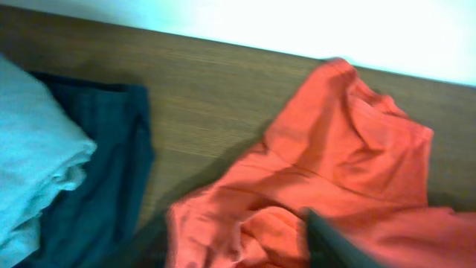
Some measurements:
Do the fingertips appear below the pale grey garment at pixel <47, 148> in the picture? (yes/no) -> Yes
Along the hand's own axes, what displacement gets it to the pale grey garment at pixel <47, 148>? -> Left: 16.3 cm; down: 2.8 cm; forward: 10.6 cm
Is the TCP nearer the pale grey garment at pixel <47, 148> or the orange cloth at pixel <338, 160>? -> pale grey garment
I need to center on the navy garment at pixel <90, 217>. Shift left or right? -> left
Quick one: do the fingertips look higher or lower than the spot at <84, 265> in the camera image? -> Higher
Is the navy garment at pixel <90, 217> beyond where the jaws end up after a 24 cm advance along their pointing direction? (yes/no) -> No
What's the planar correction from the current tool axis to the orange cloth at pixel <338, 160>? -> Right: 12.1 cm; down: 8.5 cm
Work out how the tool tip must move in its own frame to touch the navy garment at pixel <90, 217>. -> Left: 14.6 cm; down: 10.4 cm; forward: 10.5 cm
